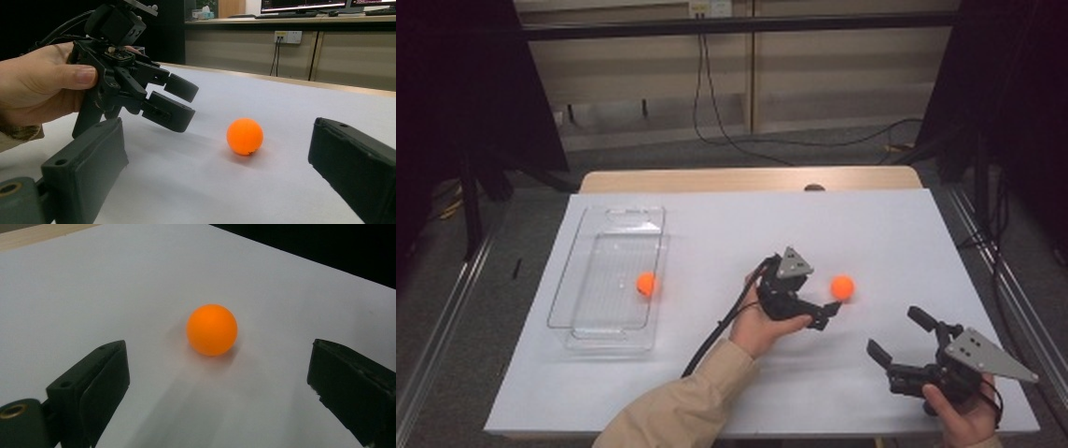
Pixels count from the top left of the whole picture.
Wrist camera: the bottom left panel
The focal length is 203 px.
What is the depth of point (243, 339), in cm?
18.5
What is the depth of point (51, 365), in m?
0.145
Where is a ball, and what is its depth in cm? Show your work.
Location: (212, 330)
Endpoints: (211, 304), (211, 356)
Size in the image = 356 - 304 = 52 px
Physical size ≈ 4.0 cm
Distance = focal length * physical size / size in the image = 203 * 4.0 / 52 = 15.6 cm
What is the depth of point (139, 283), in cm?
22.3
